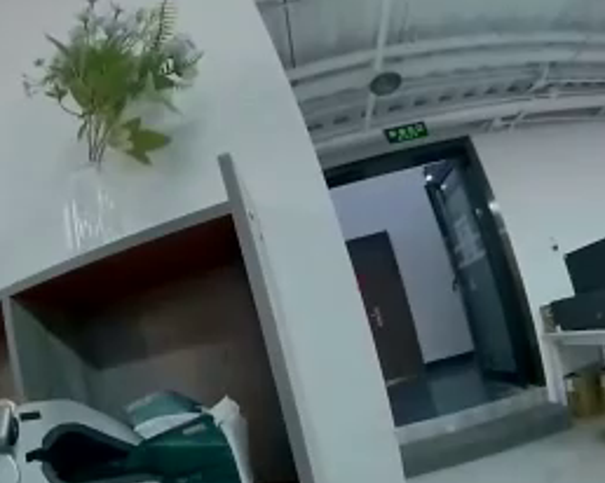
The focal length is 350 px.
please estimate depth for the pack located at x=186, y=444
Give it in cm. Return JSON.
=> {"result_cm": 22}
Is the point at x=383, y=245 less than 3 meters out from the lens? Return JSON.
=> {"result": false}
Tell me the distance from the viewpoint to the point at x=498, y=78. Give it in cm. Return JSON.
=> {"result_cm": 305}
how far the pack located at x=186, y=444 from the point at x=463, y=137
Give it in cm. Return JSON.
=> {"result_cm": 394}
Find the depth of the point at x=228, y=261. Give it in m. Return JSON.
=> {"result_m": 0.41}
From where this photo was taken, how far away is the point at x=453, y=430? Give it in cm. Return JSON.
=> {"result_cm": 270}
